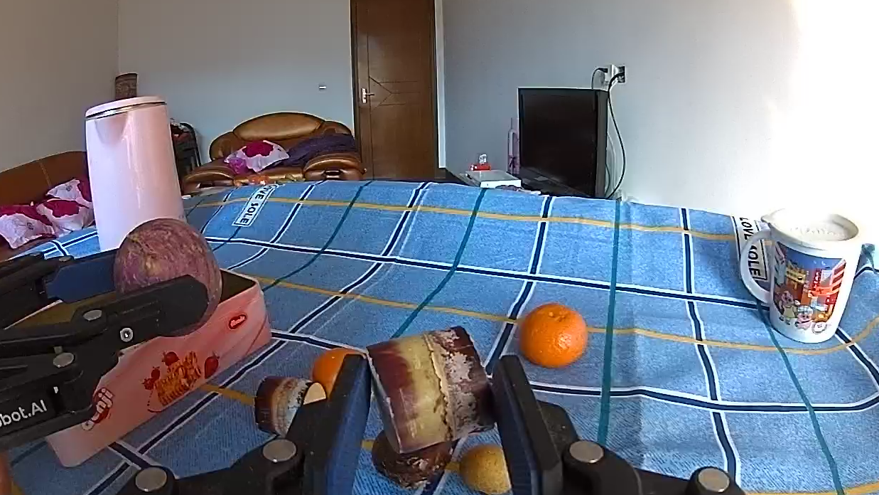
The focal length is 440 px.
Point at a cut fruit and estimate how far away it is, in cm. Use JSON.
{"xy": [432, 385], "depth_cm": 10.8}
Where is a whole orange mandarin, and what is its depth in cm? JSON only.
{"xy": [551, 334], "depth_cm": 27.5}
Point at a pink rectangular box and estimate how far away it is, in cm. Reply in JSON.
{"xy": [156, 373], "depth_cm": 23.3}
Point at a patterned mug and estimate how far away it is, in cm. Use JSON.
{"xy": [796, 292], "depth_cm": 26.2}
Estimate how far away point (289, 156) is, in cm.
350.2
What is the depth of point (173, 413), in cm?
23.4
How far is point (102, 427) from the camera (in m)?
0.195
